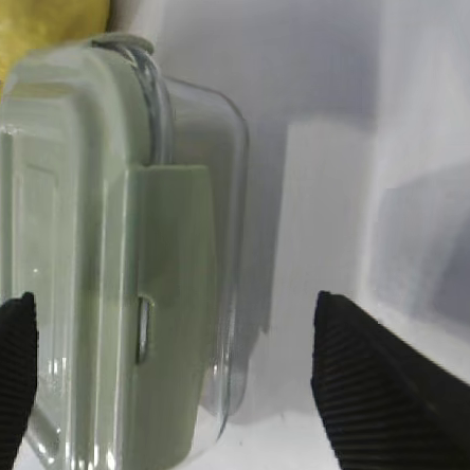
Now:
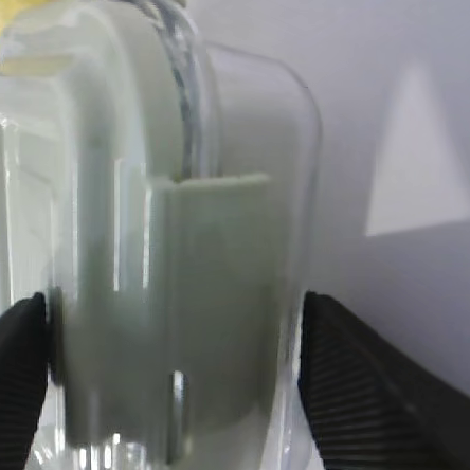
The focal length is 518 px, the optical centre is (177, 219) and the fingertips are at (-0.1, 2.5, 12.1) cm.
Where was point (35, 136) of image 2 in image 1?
[43, 140]
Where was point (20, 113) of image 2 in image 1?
[30, 125]
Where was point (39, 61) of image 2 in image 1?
[48, 87]
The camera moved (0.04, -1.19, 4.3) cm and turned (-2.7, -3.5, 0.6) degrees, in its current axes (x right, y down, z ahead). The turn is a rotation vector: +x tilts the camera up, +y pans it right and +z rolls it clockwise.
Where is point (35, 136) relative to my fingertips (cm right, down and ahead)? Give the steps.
In image 1: (43, 140)
Lens distortion: small
Without the rotation = (43, 140) rotated by (2.7, 3.5, -0.6) degrees = (74, 117)
Parallax in x = 74 - 35 = 39 px
Pixels from centre = 74 - 177 = -103 px
Depth = (focal length * move right - pixels from centre * move ahead) / parallax = (518 * 0.04 - (-103) * 4.3) / 39 = (20.72 - (-442.9)) / 39 = 463.62 / 39 = 11.9 cm
Right of the camera = (x - centre x) * depth / focal length = (35 - 177) * 11.9 / 518 = -3.3 cm
Down from the camera = (y - centre y) * depth / focal length = (136 - 219) * 11.9 / 518 = -1.9 cm
From the fingertips = (right, down, depth) - fingertips = (-3.3, -1.9, 11.9) - (-0.1, 2.5, 12.1) = (-3.2, -4.4, -0.2) cm
Would closing now pinch that exact spot? no
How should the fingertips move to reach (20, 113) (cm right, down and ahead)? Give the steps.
In image 1: (30, 125)
Lens distortion: small
Without the rotation = (30, 125) rotated by (2.7, 3.5, -0.6) degrees = (61, 103)
Parallax in x = 61 - 20 = 41 px
Pixels from centre = 61 - 177 = -116 px
Depth = (focal length * move right - pixels from centre * move ahead) / parallax = (518 * 0.04 - (-116) * 4.3) / 41 = (20.72 - (-498.8)) / 41 = 519.52 / 41 = 12.7 cm
Right of the camera = (x - centre x) * depth / focal length = (20 - 177) * 12.7 / 518 = -3.8 cm
Down from the camera = (y - centre y) * depth / focal length = (113 - 219) * 12.7 / 518 = -2.6 cm
From the fingertips = (right, down, depth) - fingertips = (-3.8, -2.6, 12.7) - (-0.1, 2.5, 12.1) = (-3.7, -5.1, 0.6) cm
Would closing now pinch that exact spot? no
